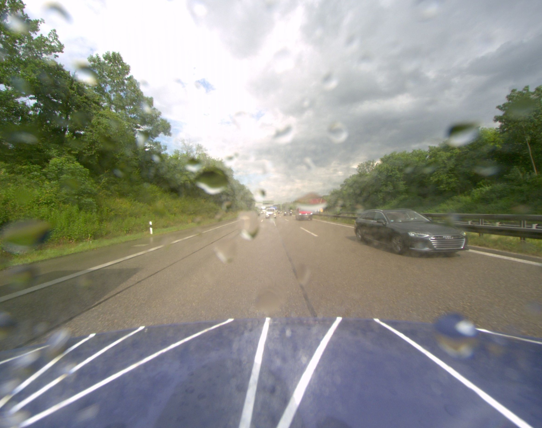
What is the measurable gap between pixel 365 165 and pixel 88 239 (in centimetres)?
8245

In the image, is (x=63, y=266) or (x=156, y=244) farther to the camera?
(x=156, y=244)

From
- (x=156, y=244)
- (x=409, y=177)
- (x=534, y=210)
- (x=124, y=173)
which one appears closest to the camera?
(x=156, y=244)

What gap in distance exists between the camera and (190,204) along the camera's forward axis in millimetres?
32766

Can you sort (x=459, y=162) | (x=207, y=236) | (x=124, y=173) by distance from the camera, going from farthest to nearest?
(x=459, y=162) > (x=124, y=173) > (x=207, y=236)

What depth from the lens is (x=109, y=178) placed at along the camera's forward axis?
20.8 meters

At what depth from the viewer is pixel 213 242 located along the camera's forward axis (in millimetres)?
11289

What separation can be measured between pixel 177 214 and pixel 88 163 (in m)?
10.2

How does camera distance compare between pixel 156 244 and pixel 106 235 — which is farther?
pixel 106 235

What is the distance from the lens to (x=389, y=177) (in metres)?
63.0

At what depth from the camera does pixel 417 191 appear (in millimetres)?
60804

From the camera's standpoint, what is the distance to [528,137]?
31.7 metres

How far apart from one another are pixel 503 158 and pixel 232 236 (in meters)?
59.5

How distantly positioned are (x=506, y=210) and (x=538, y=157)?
2023cm

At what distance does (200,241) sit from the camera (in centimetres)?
1202

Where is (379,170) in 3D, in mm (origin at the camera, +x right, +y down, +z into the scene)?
(31966, -12962, 62535)

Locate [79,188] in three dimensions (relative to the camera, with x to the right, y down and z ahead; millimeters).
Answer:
(-12886, -1672, 13952)

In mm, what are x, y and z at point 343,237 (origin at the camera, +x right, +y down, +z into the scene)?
(4009, 1306, 11795)

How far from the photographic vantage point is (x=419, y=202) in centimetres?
4879

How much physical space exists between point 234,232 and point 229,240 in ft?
14.4

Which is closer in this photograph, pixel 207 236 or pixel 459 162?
pixel 207 236

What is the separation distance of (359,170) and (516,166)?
41.0m

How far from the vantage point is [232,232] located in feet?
54.6
